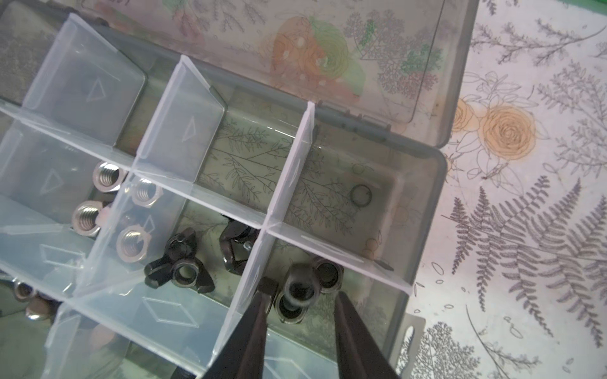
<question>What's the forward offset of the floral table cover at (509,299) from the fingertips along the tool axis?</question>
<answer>32 mm.</answer>
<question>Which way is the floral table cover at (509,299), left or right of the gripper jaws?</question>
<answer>Right.</answer>
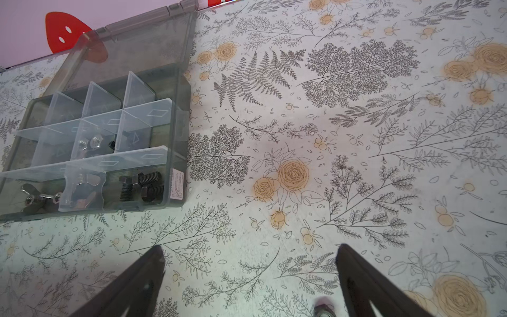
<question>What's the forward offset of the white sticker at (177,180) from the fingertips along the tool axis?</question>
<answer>132 mm.</answer>
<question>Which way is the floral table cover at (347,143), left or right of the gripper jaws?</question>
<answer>Right.</answer>
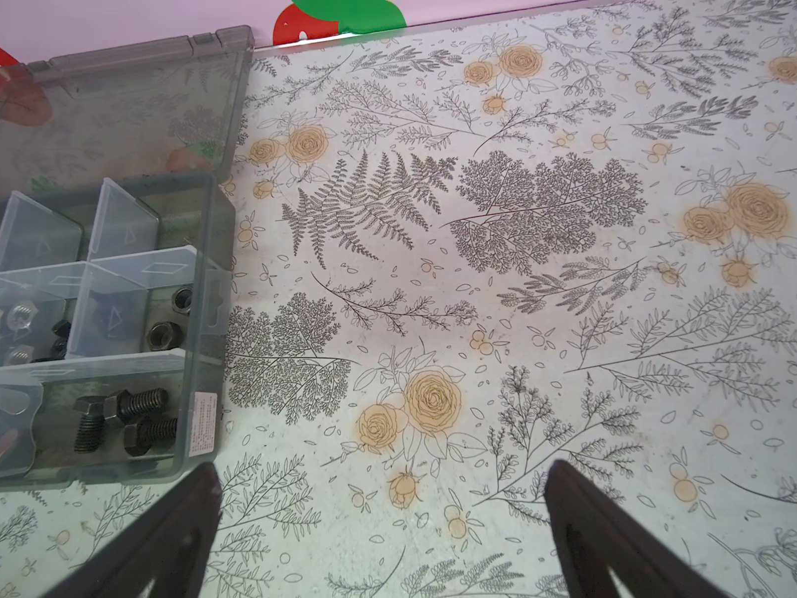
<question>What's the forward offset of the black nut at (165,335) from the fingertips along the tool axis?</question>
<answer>157 mm.</answer>
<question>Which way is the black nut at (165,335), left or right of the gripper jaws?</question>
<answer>Left.</answer>
